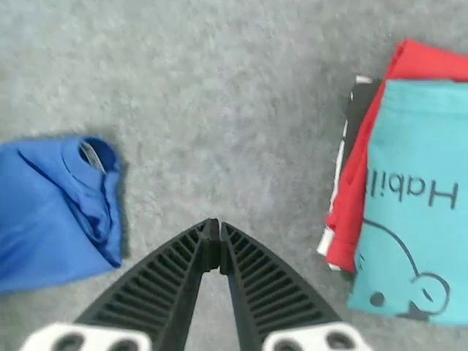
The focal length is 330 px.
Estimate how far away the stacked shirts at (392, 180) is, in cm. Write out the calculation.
Actual span ≈ 18.6 cm
Edge pixels: (392, 57), (392, 315)
Span in the image = 315 - 57 = 258 px
Depth = focal length * actual span / span in the image = 330 * 18.6 / 258 = 23.8 cm
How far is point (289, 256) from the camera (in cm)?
29.0
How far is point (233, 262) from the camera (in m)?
0.108
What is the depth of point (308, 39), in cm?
30.5
